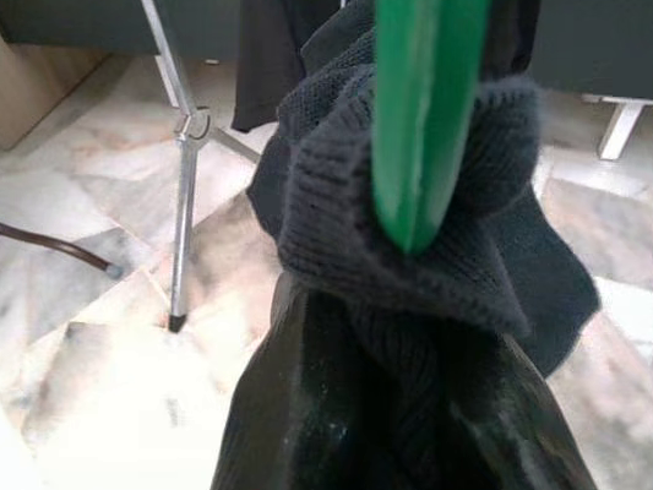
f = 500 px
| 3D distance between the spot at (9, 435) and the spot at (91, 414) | 12.9 centimeters. |
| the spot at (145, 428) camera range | 81.7 centimeters. |
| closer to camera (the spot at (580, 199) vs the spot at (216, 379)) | The spot at (216, 379). |
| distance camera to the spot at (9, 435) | 82.6 centimeters. |
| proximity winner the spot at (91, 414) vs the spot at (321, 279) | The spot at (321, 279). |
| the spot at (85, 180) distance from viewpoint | 120.8 centimeters. |
